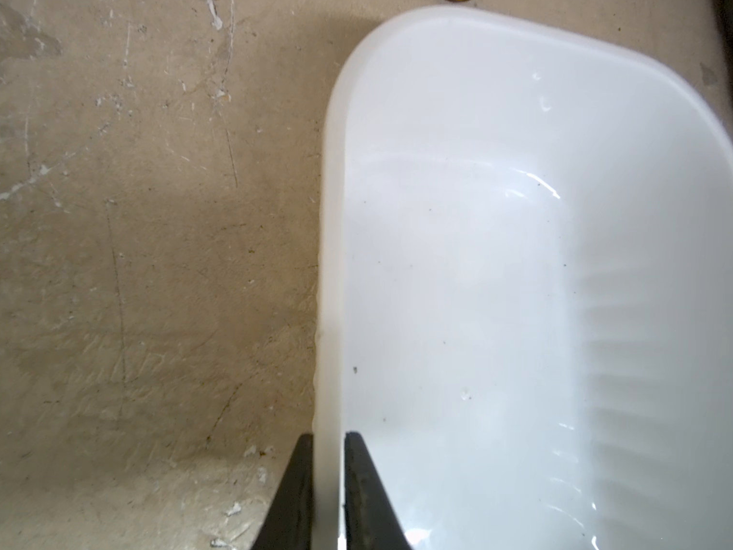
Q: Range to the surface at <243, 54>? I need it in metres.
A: 0.146 metres
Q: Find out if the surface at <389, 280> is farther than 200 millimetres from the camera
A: no
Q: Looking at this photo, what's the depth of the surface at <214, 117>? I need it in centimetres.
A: 13.8 centimetres
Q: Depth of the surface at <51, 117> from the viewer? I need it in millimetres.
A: 116 millimetres
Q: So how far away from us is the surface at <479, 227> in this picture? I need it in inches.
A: 6.7 inches
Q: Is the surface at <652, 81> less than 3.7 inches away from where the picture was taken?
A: no
